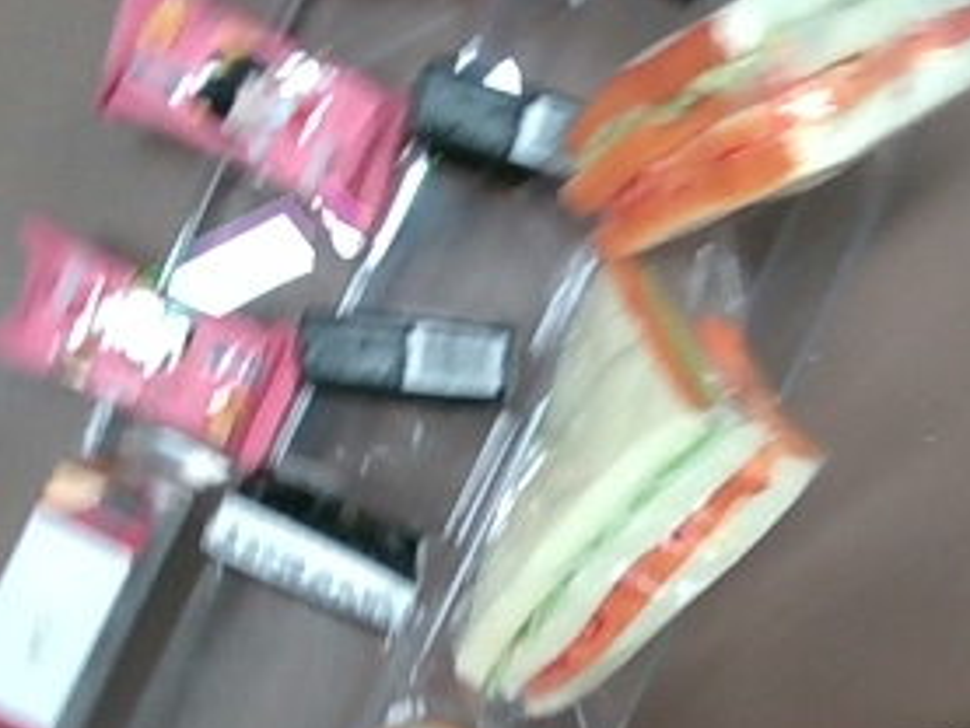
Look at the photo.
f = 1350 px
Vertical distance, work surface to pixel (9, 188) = 0.0 cm
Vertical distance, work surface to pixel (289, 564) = 14.3 cm
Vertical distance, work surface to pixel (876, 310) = 0.0 cm
